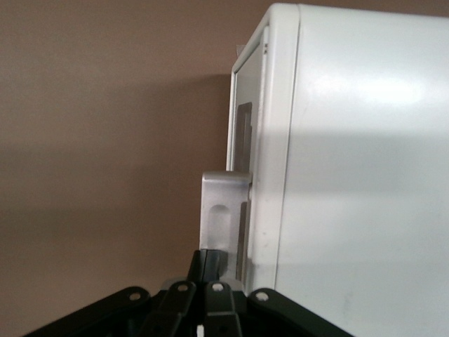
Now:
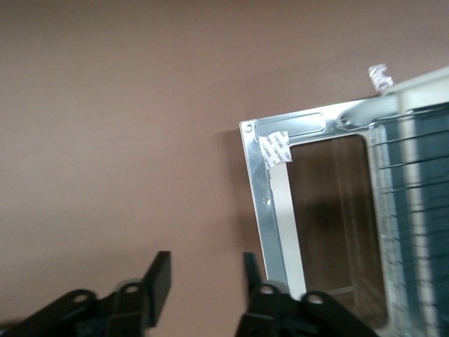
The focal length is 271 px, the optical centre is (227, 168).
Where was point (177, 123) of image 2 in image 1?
[21, 50]
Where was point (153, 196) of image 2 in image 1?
out of view
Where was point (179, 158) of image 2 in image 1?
[20, 88]
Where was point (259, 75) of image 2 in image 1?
[121, 20]
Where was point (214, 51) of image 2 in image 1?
out of view
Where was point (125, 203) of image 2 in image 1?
out of view
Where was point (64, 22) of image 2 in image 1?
out of view
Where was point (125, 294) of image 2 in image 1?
on the gripper
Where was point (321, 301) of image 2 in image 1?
on the gripper
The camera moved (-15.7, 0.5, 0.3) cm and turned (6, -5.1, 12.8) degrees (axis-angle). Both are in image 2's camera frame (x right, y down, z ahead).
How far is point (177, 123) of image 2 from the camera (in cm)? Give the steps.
Same point in image 1: (21, 50)
Lens distortion: small
With the camera's turn undone = (21, 50) rotated by (-6, 5.1, -12.8) degrees = (46, 129)
Disparity in x = 46 - 177 = -131 px
Pixels from centre = 46 - 227 = -181 px
Depth = (focal length · move right - pixels from centre · move ahead) / disparity = (271 · (-15.7) - (-181) · 0.3) / (-131) = (-4254.7 - (-54.3)) / (-131) = -4200.4 / (-131) = 32.1 cm
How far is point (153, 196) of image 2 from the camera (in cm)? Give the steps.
Same point in image 1: out of view, so can't triangulate
Depth ≈ 32.0 cm
